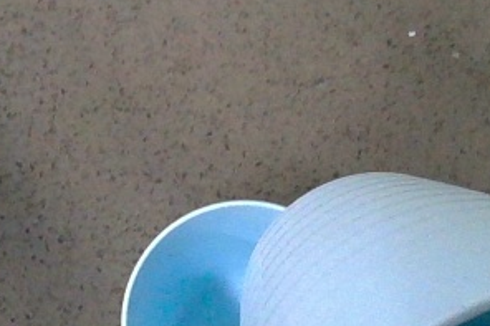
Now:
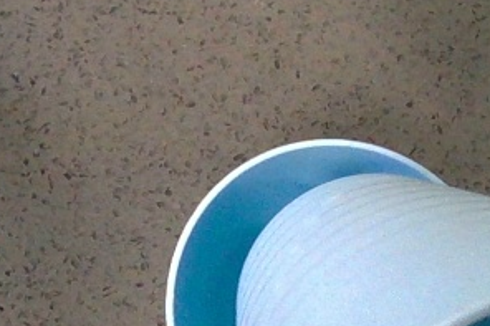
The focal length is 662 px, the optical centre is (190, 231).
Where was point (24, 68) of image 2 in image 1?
[25, 157]
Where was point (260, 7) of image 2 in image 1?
[213, 102]
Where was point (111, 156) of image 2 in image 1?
[95, 224]
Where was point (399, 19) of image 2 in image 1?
[326, 106]
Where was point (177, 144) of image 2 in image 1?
[148, 213]
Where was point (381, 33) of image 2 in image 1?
[312, 119]
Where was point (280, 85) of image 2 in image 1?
[231, 163]
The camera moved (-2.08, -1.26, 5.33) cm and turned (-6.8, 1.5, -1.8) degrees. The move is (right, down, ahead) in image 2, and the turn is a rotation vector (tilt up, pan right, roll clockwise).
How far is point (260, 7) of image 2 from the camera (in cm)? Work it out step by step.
Match in image 1: (213, 102)
Lens distortion: small
Without the rotation = (213, 102) rotated by (6.8, -1.5, 1.8) degrees = (202, 19)
Disparity in x = 202 - 260 = -58 px
Pixels from centre = 202 - 190 = 12 px
Depth = (focal length · move right - pixels from centre · move ahead) / disparity = (662 · (-2.08) - 12 · 5.33) / (-58) = (-1376.96 - 63.96) / (-58) = -1440.92 / (-58) = 24.8 cm
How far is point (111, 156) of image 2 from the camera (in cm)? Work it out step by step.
Match in image 1: (95, 224)
Lens distortion: small
Without the rotation = (95, 224) rotated by (6.8, -1.5, 1.8) degrees = (78, 141)
Disparity in x = 78 - 111 = -33 px
Pixels from centre = 78 - 190 = -112 px
Depth = (focal length · move right - pixels from centre · move ahead) / disparity = (662 · (-2.08) - (-112) · 5.33) / (-33) = (-1376.96 - (-596.96)) / (-33) = -780 / (-33) = 23.6 cm
